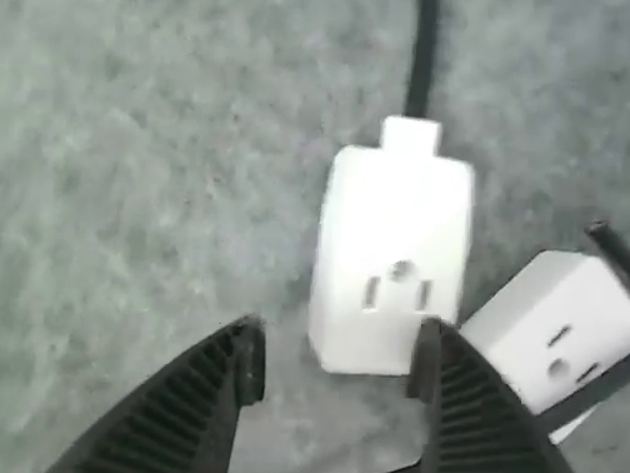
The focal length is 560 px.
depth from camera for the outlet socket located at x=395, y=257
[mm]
124 mm
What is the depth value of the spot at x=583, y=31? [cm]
14.2 cm
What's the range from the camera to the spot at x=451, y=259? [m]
0.126 m
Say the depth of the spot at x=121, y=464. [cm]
8.3 cm
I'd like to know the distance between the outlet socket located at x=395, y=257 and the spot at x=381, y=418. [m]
0.050 m
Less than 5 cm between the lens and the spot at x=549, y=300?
No
